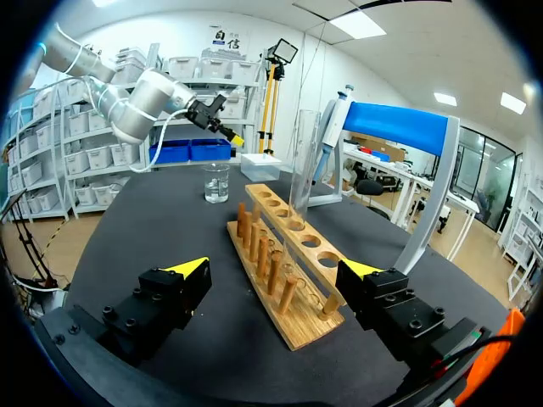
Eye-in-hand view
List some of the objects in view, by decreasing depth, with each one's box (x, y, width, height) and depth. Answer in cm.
- cardboard box: [350, 132, 55, 30], 280.4 cm
- blue plastic bin: [190, 139, 41, 22], 158.3 cm
- blue plastic bin: [149, 140, 40, 24], 148.5 cm
- white storage bin: [228, 61, 32, 23], 147.6 cm
- black chair: [356, 179, 34, 41], 143.0 cm
- white storage bin: [199, 58, 30, 20], 133.8 cm
- white storage bin: [168, 57, 31, 21], 116.7 cm
- white storage bin: [241, 153, 40, 28], 56.1 cm
- glass beaker: [204, 164, 25, 40], 38.5 cm
- wooden test tube rack: [227, 184, 118, 166], 16.6 cm

